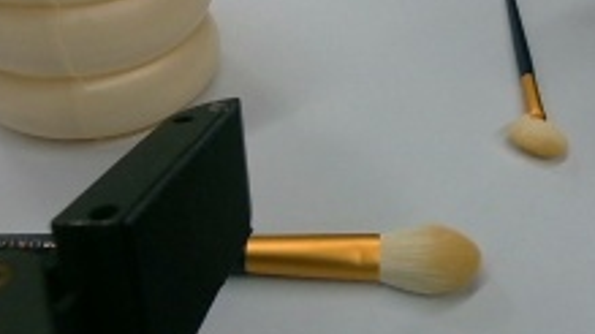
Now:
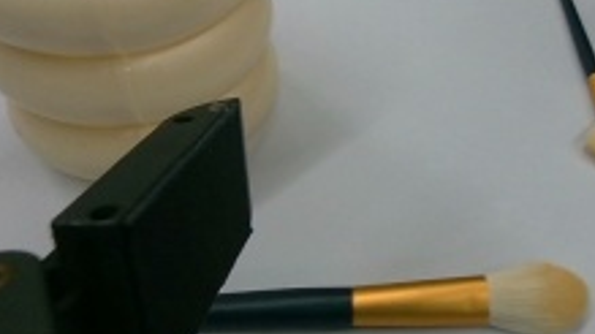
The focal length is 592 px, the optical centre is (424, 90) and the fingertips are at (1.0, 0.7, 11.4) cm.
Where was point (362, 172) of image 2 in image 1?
[286, 145]
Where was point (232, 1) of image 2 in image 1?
out of view
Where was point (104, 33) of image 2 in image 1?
out of view
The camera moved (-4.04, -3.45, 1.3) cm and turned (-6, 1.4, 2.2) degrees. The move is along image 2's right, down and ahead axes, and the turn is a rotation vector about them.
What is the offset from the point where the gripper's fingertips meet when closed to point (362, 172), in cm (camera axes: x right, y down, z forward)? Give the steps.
Match in image 1: (286, 145)
Lens distortion: small
With the camera's turn undone = (286, 145) rotated by (6, -1.4, -2.2) degrees = (272, 89)
Parallax in x = 272 - 362 = -90 px
Pixels from centre = 272 - 424 = -152 px
Depth = (focal length * move right - pixels from centre * move ahead) / parallax = (592 * (-4.04) - (-152) * 1.3) / (-90) = (-2391.68 - (-197.6)) / (-90) = -2194.08 / (-90) = 24.4 cm
Right of the camera = (x - centre x) * depth / focal length = (362 - 424) * 24.4 / 592 = -2.6 cm
Down from the camera = (y - centre y) * depth / focal length = (172 - 90) * 24.4 / 592 = 3.4 cm
From the fingertips = (right, down, depth) - fingertips = (-2.6, 3.4, 24.4) - (1.0, 0.7, 11.4) = (-3.6, 2.7, 13.0) cm
Between the fingers? no
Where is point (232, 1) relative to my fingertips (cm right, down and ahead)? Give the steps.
Match in image 1: out of view, so can't triangulate
Estimated depth ≈ 19.9 cm
Right of the camera = (x - centre x) * depth / focal length = (232 - 424) * 19.9 / 592 = -6.5 cm
Down from the camera = (y - centre y) * depth / focal length = (1 - 90) * 19.9 / 592 = -3.0 cm
From the fingertips = (right, down, depth) - fingertips = (-6.5, -3.0, 19.9) - (1.0, 0.7, 11.4) = (-7.5, -3.7, 8.5) cm
Between the fingers? no
